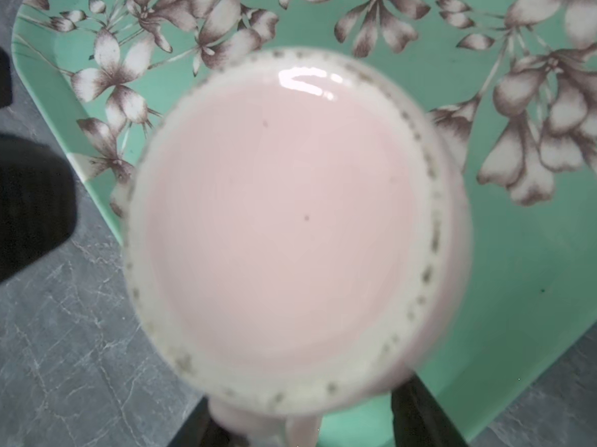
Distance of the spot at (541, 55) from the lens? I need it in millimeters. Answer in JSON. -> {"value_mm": 136}
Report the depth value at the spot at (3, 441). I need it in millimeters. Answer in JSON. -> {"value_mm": 191}
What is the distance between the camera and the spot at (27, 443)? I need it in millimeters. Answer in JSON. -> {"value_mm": 187}
